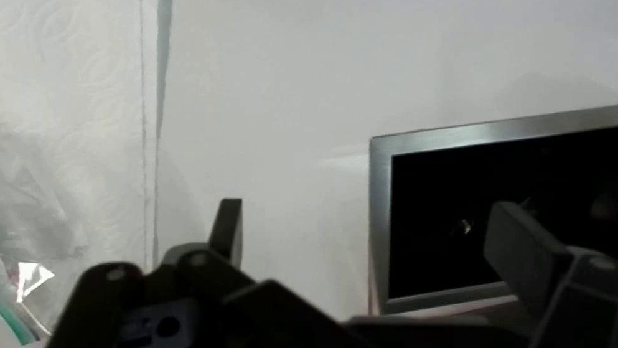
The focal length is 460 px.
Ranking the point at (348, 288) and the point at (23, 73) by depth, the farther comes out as the point at (348, 288).
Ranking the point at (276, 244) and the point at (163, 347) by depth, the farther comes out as the point at (276, 244).
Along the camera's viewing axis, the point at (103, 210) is 32.6 centimetres out.
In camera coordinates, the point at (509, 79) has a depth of 33.7 centimetres.
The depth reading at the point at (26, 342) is 34.1 centimetres.
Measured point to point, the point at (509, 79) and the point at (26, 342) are 41.2 centimetres apart.
